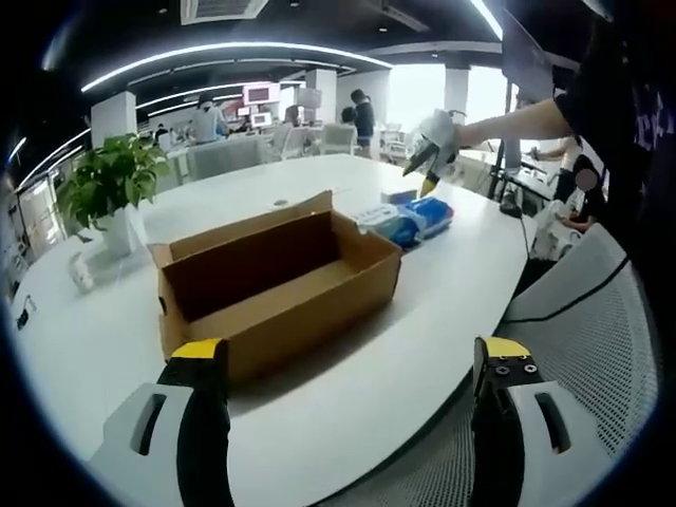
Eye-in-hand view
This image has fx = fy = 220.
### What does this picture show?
An empty open cardboard box sits on a white table in an office, with blue packs behind it and a hand-held gripper reaching in from the right.

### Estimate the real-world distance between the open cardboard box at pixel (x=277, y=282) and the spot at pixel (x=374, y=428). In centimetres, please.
About 25.6cm

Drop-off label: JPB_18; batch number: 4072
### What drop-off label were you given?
JPB_18

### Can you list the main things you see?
Cardboard box, blue packs, potted plant, white table, chairs, people

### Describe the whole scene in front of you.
You are looking across a white table with an open cardboard box, a leafy green plant in a white pot and some blue and white packs. An arm on the right holds a gripper with yellow tips over the packs. Behind the table is a bright office with chairs, people and strip lights on a dark ceiling.

